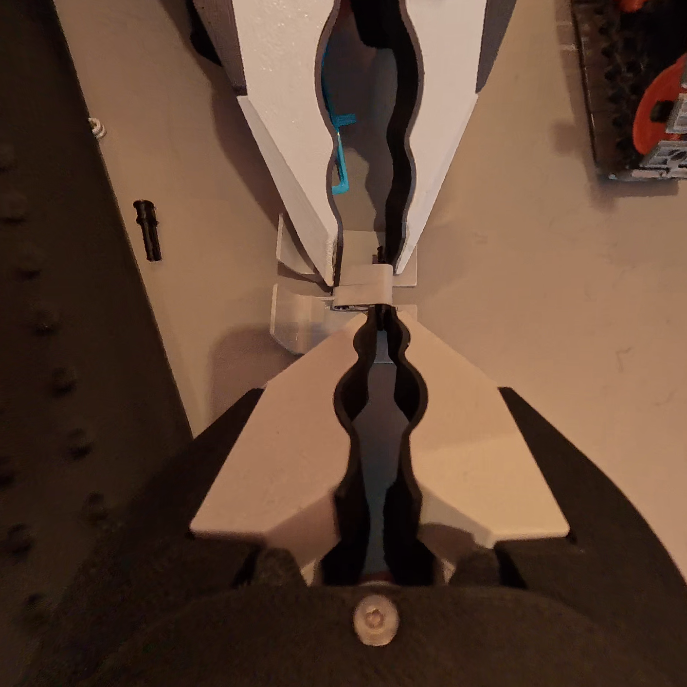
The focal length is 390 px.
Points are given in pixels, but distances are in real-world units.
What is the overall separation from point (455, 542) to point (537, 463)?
0.86 inches

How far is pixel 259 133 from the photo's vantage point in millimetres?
113

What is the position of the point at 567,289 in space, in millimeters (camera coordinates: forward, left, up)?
(157, -95, 23)

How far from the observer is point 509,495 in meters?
0.066

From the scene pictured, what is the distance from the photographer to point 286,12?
99 mm

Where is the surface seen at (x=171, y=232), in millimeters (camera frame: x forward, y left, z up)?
(171, 69, 46)

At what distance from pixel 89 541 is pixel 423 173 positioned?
15.7cm

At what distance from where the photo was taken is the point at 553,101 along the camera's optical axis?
174 millimetres

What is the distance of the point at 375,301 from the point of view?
14.8 cm

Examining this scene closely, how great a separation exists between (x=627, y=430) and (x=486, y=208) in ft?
0.354

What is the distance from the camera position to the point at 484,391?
9.0 cm

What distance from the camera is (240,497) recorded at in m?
0.070

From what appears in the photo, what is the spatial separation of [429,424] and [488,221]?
0.117 meters

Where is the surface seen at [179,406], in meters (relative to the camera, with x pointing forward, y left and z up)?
(0.154, 0.060, -0.024)

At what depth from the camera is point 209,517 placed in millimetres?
67

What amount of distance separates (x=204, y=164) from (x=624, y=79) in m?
0.191

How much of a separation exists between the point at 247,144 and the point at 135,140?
0.156ft

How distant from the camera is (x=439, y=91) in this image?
11.6 cm
